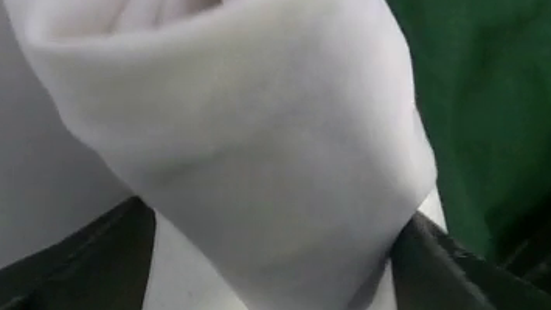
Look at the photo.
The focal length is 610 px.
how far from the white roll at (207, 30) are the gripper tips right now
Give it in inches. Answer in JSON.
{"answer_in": 2.6}
